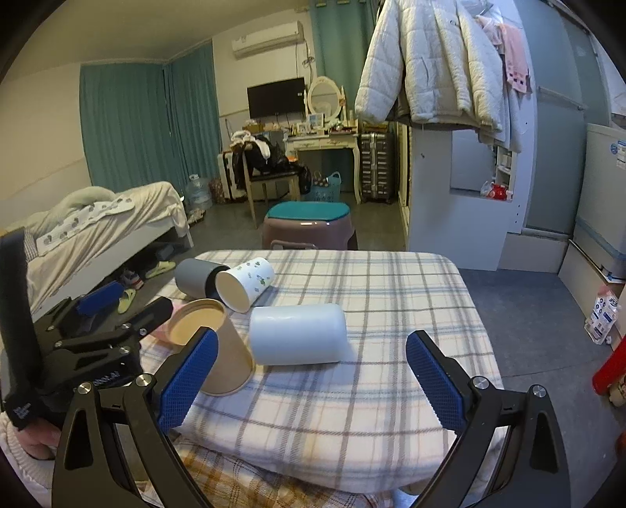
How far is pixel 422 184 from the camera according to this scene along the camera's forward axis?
107.2 centimetres

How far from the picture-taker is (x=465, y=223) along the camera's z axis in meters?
1.10

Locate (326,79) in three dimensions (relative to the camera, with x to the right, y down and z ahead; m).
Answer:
(0.145, -1.964, 2.049)

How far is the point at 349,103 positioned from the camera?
2183mm

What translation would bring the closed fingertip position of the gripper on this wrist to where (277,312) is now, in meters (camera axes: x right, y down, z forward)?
(-0.040, 0.018, 0.131)

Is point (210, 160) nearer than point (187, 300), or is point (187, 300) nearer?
point (187, 300)

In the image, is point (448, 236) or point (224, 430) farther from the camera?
point (448, 236)

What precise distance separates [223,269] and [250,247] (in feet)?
4.55

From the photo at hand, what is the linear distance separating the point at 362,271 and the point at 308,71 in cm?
274.0

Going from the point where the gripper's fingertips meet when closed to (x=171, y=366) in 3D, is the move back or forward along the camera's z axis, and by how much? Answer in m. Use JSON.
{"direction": "back", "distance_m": 0.055}

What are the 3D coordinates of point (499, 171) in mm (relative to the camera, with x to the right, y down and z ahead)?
(2224, -1086, 2097)

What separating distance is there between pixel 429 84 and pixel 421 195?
56.4cm

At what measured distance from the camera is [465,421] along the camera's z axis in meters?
0.05

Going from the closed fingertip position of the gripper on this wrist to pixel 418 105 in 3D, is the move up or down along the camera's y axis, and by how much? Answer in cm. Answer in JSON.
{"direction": "up", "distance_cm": 63.3}

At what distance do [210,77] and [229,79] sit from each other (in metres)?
0.37

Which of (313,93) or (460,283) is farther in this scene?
(313,93)

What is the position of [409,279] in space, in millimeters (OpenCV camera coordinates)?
(167, 30, 395)

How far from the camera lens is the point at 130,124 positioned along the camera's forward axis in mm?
2138

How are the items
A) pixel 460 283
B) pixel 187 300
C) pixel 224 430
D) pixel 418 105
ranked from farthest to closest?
pixel 418 105 > pixel 187 300 > pixel 460 283 > pixel 224 430

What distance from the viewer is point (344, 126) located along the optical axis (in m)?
2.10

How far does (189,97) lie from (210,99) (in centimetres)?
42.7

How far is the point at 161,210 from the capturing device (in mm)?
1464

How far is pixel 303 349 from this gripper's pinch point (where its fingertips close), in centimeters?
12.7

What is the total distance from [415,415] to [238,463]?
189mm

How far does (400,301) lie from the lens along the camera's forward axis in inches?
13.88

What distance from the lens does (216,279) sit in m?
0.36

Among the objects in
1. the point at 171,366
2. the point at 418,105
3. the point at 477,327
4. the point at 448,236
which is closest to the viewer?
the point at 171,366
